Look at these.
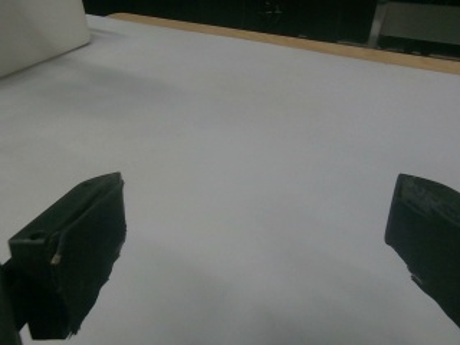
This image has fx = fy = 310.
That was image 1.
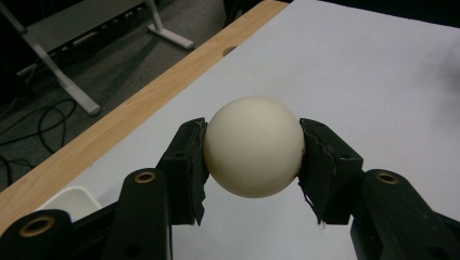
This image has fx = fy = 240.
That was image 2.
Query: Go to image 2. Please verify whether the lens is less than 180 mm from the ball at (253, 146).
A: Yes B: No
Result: A: Yes
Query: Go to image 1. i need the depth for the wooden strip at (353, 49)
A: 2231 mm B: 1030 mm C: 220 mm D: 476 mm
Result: D: 476 mm
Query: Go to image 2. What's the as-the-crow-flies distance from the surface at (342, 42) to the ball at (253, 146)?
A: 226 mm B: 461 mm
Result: B: 461 mm
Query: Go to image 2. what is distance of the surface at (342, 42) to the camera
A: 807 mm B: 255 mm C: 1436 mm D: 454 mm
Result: D: 454 mm
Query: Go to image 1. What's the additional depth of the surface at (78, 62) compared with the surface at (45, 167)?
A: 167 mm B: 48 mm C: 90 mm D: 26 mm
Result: A: 167 mm
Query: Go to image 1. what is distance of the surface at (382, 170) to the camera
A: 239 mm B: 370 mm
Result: A: 239 mm
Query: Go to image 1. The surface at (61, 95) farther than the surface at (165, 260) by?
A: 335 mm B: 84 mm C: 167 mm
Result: C: 167 mm
